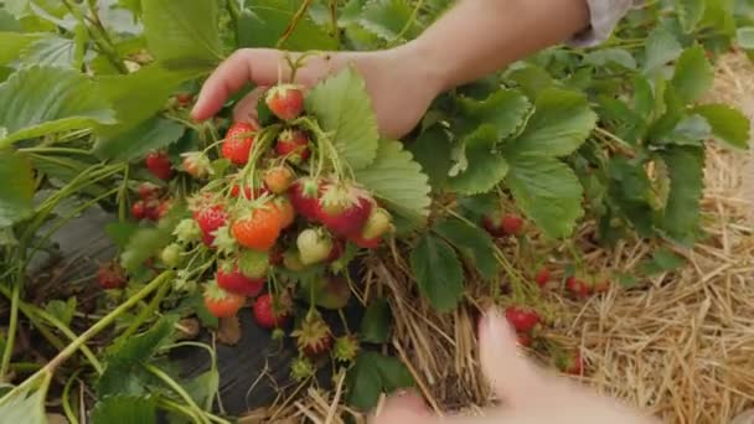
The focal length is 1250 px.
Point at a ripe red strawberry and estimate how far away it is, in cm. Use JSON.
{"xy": [345, 208], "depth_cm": 80.0}
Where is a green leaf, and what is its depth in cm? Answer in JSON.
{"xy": [346, 117], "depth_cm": 84.4}
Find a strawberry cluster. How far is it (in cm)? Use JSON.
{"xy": [273, 221], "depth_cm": 80.0}
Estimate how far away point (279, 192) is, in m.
0.81
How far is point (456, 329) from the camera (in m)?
1.16
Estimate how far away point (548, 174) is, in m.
0.96
